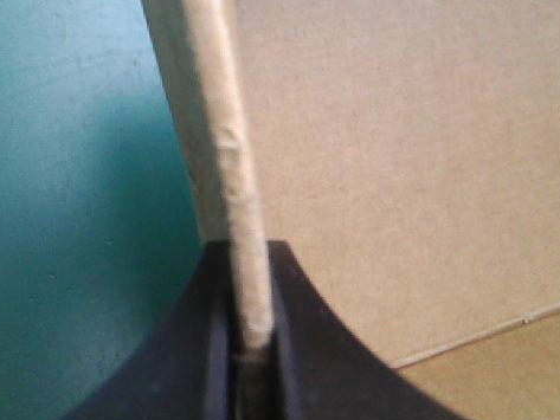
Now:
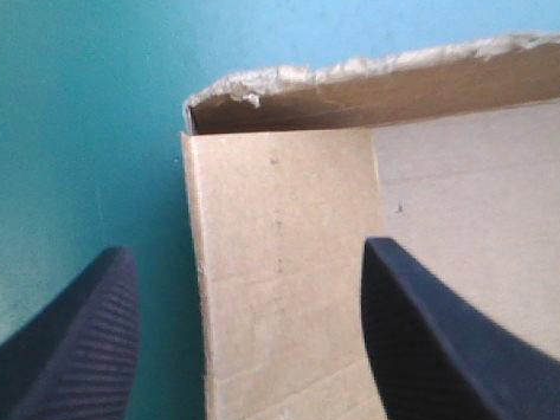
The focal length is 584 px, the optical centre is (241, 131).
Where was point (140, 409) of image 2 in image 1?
[25, 260]
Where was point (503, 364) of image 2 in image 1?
on the gripper
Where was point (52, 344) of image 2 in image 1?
on the gripper
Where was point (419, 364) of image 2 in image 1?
on the gripper
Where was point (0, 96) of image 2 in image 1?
out of view
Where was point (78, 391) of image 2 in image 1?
on the gripper
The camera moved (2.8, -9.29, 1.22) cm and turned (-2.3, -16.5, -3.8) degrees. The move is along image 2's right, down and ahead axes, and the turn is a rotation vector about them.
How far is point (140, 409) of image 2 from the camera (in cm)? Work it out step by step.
Same point in image 1: (25, 260)
Lens distortion: small
Corrected for the turn = (25, 260) rotated by (2.3, 16.5, 3.8) degrees = (196, 220)
Shift in y = 220 - 409 = -189 px
Pixels from centre = 220 - 131 = 89 px
Depth = (focal length × move down - pixels from centre × move ahead) / shift = (584 × (-9.29) - 89 × 1.22) / (-189) = (-5425.36 - 108.58) / (-189) = -5533.94 / (-189) = 29.3 cm
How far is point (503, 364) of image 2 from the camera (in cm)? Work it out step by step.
Same point in image 1: it moves with the camera, so can't triangulate
Depth by eye ≈ 7.3 cm
